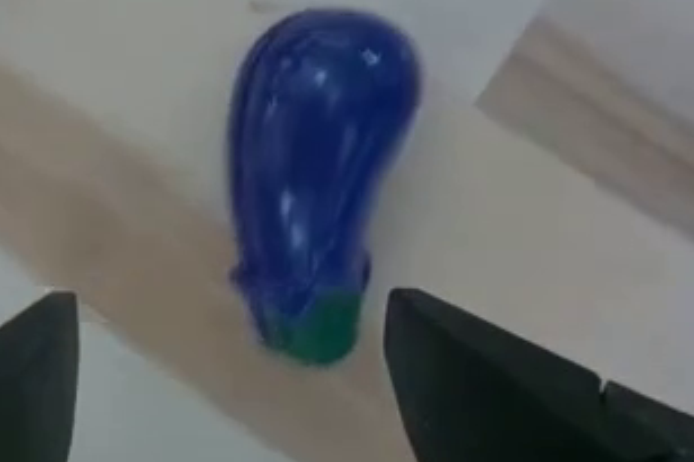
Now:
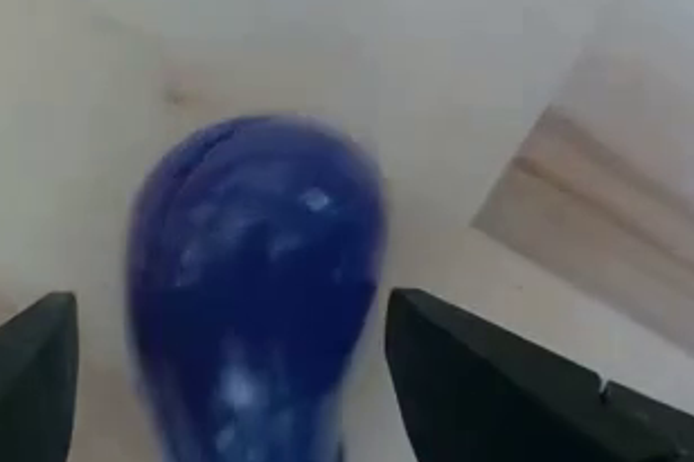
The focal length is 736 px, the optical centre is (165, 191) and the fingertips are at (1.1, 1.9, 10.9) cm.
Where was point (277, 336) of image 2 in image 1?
[327, 162]
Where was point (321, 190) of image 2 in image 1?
[372, 53]
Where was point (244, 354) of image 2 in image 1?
[304, 175]
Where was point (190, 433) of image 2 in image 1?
[257, 230]
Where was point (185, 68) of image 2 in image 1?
out of view
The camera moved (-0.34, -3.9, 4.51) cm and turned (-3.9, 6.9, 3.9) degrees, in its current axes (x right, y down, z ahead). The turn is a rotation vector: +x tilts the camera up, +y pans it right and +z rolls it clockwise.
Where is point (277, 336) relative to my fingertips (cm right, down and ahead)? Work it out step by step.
Same point in image 1: (327, 162)
Lens distortion: small
With the camera's turn undone = (327, 162) rotated by (3.9, -6.9, -3.9) degrees = (233, 105)
Parallax in y = 105 - 336 = -231 px
Pixels from centre = 105 - 191 = -86 px
Depth = (focal length * move down - pixels from centre * move ahead) / parallax = (736 * (-3.9) - (-86) * 4.51) / (-231) = (-2870.4 - (-387.86)) / (-231) = -2482.54 / (-231) = 10.7 cm
Right of the camera = (x - centre x) * depth / focal length = (277 - 165) * 10.7 / 736 = 1.6 cm
Down from the camera = (y - centre y) * depth / focal length = (336 - 191) * 10.7 / 736 = 2.1 cm
From the fingertips = (right, down, depth) - fingertips = (1.6, 2.1, 10.7) - (1.1, 1.9, 10.9) = (0.5, 0.2, -0.2) cm
Is that point where the fingertips would close? yes
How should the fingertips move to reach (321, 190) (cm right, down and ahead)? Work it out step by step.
Same point in image 1: (372, 53)
Lens distortion: small
With the camera's turn undone = (372, 53) rotated by (3.9, -6.9, -3.9) degrees = (270, -6)
Parallax in y = -6 - 190 = -196 px
Pixels from centre = -6 - 191 = -197 px
Depth = (focal length * move down - pixels from centre * move ahead) / parallax = (736 * (-3.9) - (-197) * 4.51) / (-196) = (-2870.4 - (-888.47)) / (-196) = -1981.93 / (-196) = 10.1 cm
Right of the camera = (x - centre x) * depth / focal length = (321 - 165) * 10.1 / 736 = 2.1 cm
Down from the camera = (y - centre y) * depth / focal length = (190 - 191) * 10.1 / 736 = 0.0 cm
From the fingertips = (right, down, depth) - fingertips = (2.1, 0.0, 10.1) - (1.1, 1.9, 10.9) = (1.0, -1.9, -0.8) cm
Is that point where the fingertips would close? no
